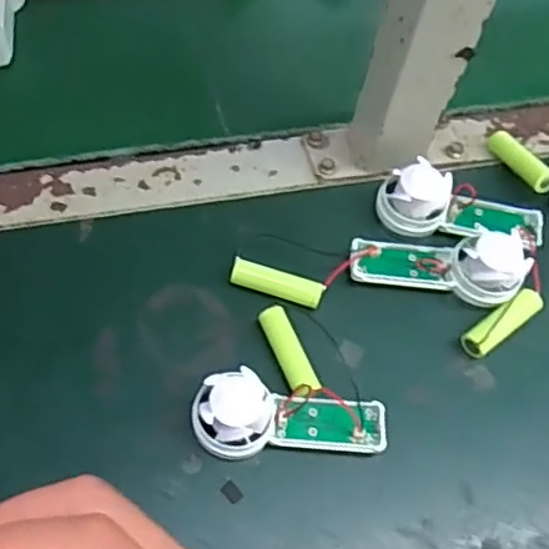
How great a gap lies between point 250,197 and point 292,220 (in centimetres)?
3.1

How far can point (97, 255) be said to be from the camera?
0.392m

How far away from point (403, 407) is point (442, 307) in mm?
65

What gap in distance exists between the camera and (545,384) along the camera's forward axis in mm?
390

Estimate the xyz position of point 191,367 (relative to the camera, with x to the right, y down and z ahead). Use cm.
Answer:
(-4.4, 4.9, 36.8)

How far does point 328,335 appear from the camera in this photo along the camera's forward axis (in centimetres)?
38.4

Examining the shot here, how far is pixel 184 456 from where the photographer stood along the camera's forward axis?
0.345 meters

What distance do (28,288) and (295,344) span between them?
149mm

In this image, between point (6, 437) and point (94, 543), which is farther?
point (6, 437)

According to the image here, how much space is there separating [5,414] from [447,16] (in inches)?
11.64

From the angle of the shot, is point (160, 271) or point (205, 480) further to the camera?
point (160, 271)

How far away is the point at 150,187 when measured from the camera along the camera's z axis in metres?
0.423

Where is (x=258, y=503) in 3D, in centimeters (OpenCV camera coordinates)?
(-0.8, 11.0, 34.2)

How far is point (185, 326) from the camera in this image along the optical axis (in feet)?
1.234

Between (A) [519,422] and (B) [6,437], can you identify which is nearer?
(B) [6,437]

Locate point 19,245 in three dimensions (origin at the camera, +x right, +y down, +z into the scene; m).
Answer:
(-0.146, -0.017, 0.390)

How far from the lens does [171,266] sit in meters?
0.391

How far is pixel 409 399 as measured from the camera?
0.376m

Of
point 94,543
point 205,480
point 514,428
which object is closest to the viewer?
point 94,543

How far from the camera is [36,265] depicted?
384 millimetres

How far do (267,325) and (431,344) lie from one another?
3.59 inches

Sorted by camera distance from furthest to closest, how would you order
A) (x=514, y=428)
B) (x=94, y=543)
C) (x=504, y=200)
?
(x=504, y=200), (x=514, y=428), (x=94, y=543)

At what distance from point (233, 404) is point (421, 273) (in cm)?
13.8
